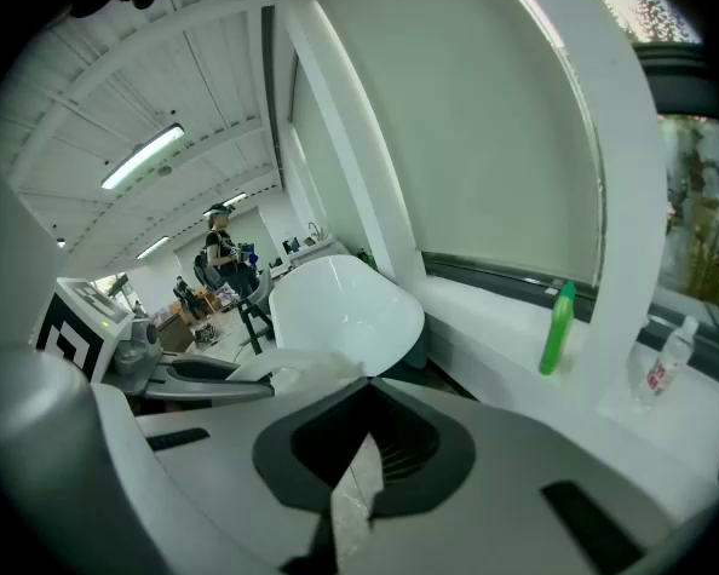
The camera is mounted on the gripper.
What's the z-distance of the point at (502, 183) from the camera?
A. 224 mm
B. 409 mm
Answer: B.
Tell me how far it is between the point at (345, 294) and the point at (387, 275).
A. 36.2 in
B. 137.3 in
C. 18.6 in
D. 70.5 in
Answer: C.
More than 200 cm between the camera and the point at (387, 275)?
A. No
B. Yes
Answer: A.
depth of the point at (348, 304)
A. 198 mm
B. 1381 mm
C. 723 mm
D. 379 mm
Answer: B.
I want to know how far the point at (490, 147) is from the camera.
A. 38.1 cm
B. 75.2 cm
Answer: A.
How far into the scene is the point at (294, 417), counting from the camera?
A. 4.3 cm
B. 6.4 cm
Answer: B.
